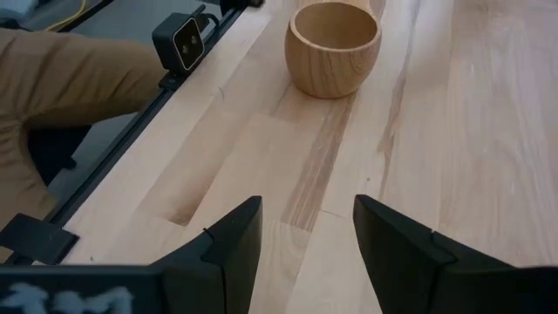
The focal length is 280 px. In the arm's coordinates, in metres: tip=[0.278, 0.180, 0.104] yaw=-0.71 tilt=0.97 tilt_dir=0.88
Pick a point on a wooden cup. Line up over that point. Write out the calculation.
Wooden cup: pixel (334, 31)
Where the gripper would land: (299, 275)
Gap right in the image ≈ 0.047 m
Gap up in the image ≈ 0.244 m
Image right, in the arm's axes = (cos(yaw), sin(yaw)) = (cos(-0.71), sin(-0.71)) = (0.758, -0.652)
Image up, in the arm's axes = (-sin(yaw), cos(yaw)) = (0.652, 0.758)
Move = gap right · image right + gap up · image up = 0.047 · (0.758, -0.652) + 0.244 · (0.652, 0.758) = (0.195, 0.154) m
New position = tip + move = (0.278, 0.180) + (0.195, 0.154) = (0.473, 0.334) m
Distance to move = √(0.195² + 0.154²) = 0.248 m
Already lined up (within 0.02 m)? 0.248 ≥ 0.02, so no
